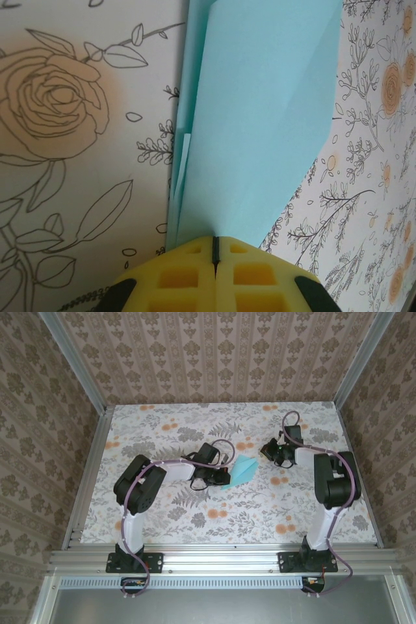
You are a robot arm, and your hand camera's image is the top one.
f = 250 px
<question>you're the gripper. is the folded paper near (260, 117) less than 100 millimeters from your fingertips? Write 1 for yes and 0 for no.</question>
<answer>1</answer>
